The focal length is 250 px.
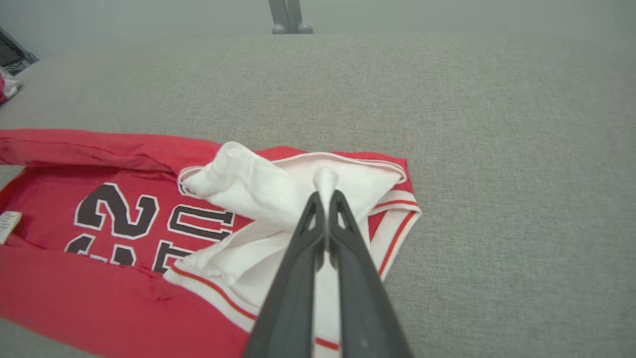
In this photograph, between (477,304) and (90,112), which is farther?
(90,112)

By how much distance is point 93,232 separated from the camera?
211mm

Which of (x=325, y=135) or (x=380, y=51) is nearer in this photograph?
(x=325, y=135)

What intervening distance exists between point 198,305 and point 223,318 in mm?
21

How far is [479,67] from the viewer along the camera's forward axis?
275mm

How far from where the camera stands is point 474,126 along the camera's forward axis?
0.747 feet

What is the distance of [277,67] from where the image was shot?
1.003 ft

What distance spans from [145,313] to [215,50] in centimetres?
33.4

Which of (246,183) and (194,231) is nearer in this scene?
(246,183)

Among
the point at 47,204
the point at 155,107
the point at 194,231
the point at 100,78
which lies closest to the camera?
the point at 194,231

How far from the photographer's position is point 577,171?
19.6 centimetres

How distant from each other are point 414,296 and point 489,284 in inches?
2.01

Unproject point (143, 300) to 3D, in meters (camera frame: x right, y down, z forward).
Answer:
(-0.126, 0.089, 0.173)

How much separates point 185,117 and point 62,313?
0.20m

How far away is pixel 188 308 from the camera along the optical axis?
169 mm

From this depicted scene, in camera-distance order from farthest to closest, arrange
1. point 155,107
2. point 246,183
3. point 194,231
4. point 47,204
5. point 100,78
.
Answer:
point 100,78 → point 155,107 → point 47,204 → point 194,231 → point 246,183

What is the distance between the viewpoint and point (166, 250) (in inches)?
7.69

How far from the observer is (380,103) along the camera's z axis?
0.829 ft

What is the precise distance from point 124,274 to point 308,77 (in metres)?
0.26

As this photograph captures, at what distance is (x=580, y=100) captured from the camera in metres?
0.24

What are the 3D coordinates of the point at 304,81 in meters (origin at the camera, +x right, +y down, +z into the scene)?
(-0.016, -0.113, 0.285)

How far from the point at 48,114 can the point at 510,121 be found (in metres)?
0.56

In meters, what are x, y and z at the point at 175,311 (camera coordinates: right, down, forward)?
(-0.100, 0.094, 0.168)
